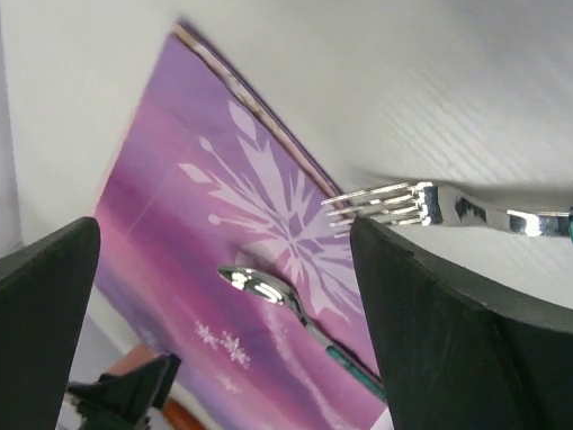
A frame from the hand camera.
Sideways direction for the fork @ [404, 204] to reach alignment with the gripper, in image terms: left.
The vertical direction in the picture that takes the fork @ [404, 204] to the spoon @ [251, 280] is down.
toward the fork @ [404, 204], the camera-relative depth direction for the spoon @ [251, 280]: closer
Keeping the gripper fixed, to line up with it the teal handle @ [337, 354] would have to be pushed in this view to the left.
To place the teal handle @ [337, 354] at the spoon @ [251, 280], the robot would have to move it horizontally to the left in the image.
Against the teal handle @ [337, 354], in depth from the camera, the fork @ [404, 204] is closer.
